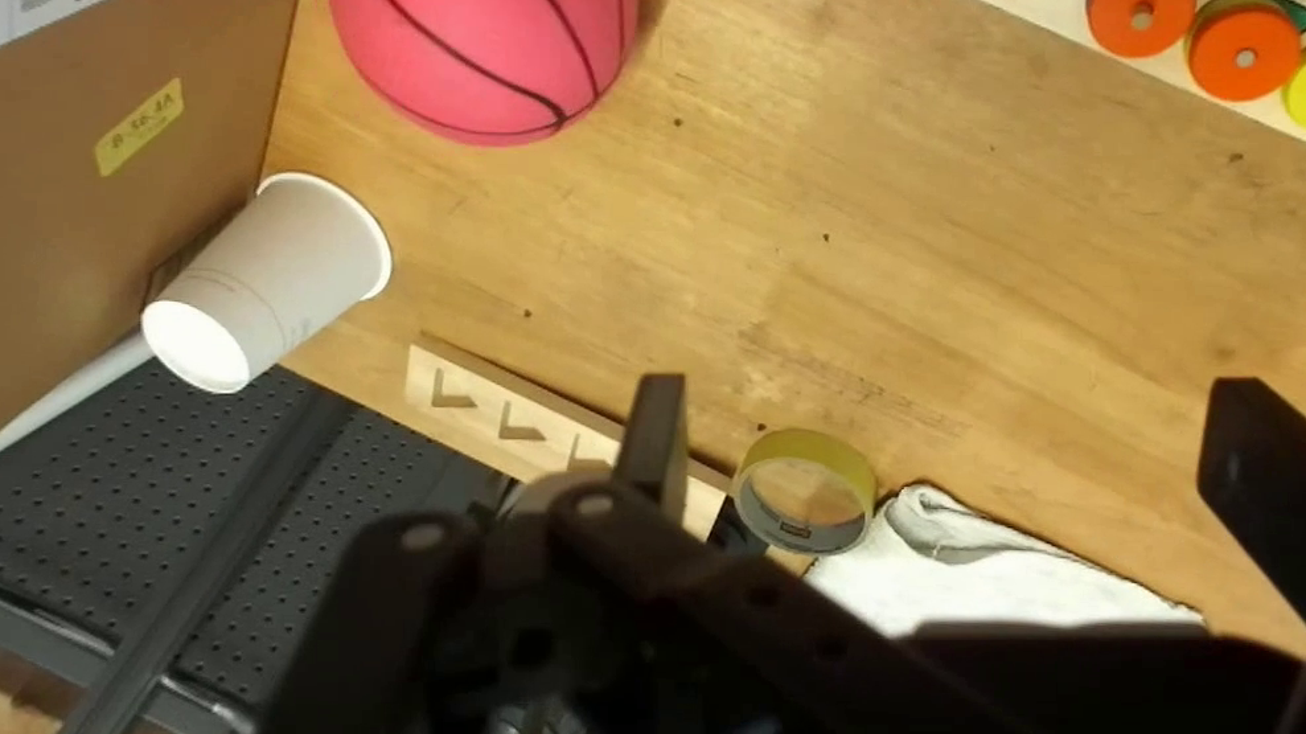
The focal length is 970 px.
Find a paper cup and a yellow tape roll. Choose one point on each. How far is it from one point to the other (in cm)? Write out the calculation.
Paper cup: at (266, 283), depth ≈ 51.0 cm
Yellow tape roll: at (804, 442), depth ≈ 57.0 cm
Gap across the image ≈ 30.0 cm
Depth gap = 57.0 − 51.0 = 6.0 cm
Distance = √(gap across the image² + depth gap²) = √(30.0² + 6.0²) = 30.6 cm
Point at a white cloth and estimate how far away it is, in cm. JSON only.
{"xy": [972, 582], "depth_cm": 59.6}
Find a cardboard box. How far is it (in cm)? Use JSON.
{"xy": [23, 230], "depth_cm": 37.7}
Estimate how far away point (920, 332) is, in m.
0.512
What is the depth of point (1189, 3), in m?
0.352
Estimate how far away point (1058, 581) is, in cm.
57.9
